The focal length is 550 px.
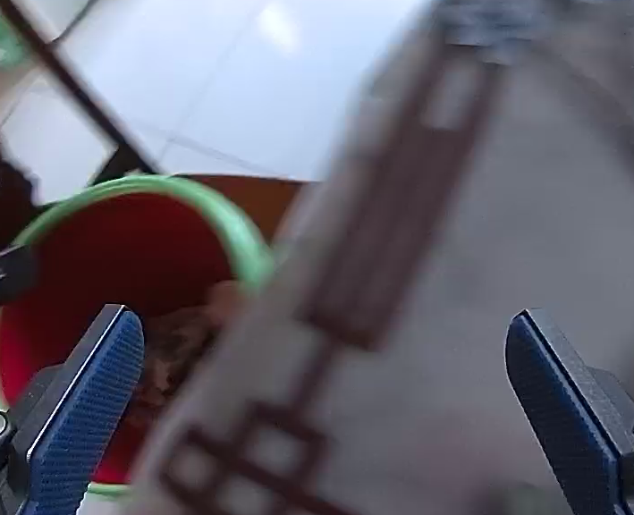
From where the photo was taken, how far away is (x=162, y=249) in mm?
480

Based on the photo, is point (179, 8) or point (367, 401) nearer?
point (367, 401)

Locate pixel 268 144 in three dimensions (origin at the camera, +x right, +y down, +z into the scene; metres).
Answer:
(-0.108, -0.250, 1.198)

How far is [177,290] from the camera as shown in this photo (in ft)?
1.750

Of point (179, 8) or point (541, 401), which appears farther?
point (179, 8)

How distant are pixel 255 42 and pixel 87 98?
2.784 feet

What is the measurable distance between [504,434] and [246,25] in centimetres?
133.1

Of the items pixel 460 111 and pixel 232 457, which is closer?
pixel 232 457

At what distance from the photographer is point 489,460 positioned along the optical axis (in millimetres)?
227

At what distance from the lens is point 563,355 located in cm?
9.5

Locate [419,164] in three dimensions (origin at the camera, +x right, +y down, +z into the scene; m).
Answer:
(0.054, -0.048, 0.281)

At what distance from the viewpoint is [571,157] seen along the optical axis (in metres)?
0.266

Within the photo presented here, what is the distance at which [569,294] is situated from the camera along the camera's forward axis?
0.244 m

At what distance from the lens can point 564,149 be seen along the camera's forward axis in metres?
0.268

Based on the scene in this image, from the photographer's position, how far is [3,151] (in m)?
0.497

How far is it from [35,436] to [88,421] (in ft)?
0.050

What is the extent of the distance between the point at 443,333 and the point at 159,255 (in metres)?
0.313
